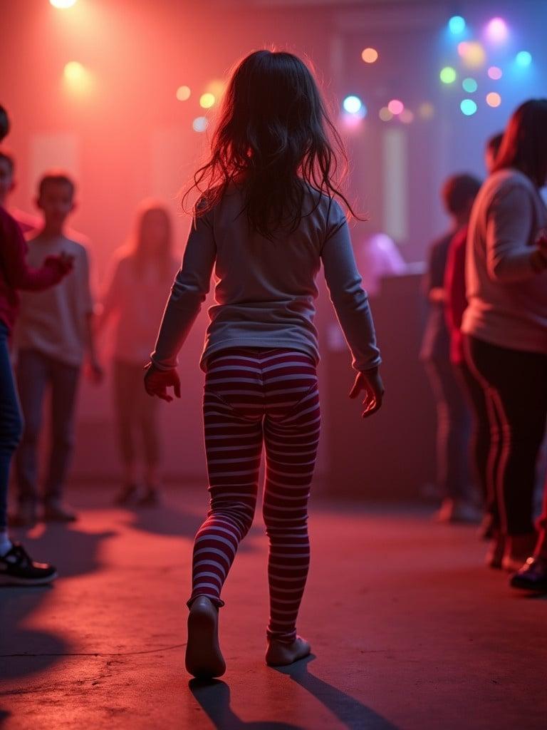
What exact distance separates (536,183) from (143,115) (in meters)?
5.11

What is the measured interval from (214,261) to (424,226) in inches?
309

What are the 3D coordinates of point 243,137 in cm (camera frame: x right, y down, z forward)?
(-6, -48, 212)

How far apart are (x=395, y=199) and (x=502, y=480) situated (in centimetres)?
703

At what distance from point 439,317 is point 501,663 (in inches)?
119

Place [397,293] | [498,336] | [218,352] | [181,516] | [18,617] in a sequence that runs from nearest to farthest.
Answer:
1. [218,352]
2. [18,617]
3. [498,336]
4. [181,516]
5. [397,293]

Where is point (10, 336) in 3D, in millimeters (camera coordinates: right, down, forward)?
(-818, -87, 3133)

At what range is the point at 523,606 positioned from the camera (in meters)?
2.73

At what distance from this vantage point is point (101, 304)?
595 cm

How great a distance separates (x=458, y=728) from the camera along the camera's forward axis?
1663 mm

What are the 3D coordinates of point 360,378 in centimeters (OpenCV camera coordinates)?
(19, 3, 215)

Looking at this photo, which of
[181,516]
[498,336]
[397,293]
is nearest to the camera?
[498,336]

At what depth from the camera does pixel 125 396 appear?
5.61 metres

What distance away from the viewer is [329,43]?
25.1ft

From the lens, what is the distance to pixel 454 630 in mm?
2445

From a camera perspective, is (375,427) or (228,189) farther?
(375,427)

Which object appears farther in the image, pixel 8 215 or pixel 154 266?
pixel 154 266

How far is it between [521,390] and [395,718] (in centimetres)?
153

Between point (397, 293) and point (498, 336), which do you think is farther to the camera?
point (397, 293)

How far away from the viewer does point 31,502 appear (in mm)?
4645

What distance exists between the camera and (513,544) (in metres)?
3.22

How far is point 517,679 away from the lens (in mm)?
1978

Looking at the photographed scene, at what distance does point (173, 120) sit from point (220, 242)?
587cm
